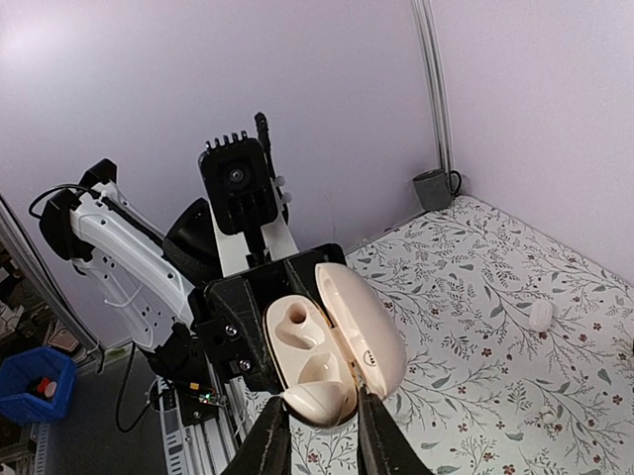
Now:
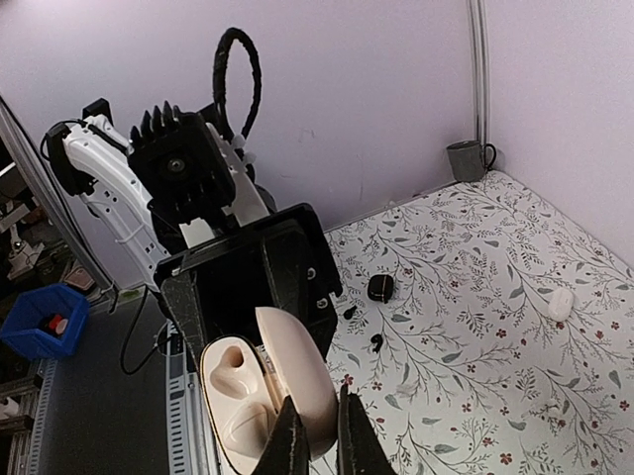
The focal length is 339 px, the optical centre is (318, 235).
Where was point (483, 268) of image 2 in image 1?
[461, 292]
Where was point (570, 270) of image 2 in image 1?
[545, 281]
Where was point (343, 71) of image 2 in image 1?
[305, 117]
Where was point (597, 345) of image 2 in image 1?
[582, 348]
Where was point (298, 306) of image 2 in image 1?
moved
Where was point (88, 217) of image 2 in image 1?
[68, 278]
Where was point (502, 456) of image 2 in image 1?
[505, 468]
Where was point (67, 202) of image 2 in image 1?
[47, 264]
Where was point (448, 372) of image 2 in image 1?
[439, 397]
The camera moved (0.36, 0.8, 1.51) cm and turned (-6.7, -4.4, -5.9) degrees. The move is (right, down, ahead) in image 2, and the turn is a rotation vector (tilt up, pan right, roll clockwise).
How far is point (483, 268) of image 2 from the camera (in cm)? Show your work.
In image 1: (461, 292)
Lens distortion: too large to triangulate
Estimated depth ~ 56.4 cm
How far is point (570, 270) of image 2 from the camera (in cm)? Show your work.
In image 1: (545, 281)
Lens distortion: too large to triangulate
Estimated depth ~ 50.0 cm
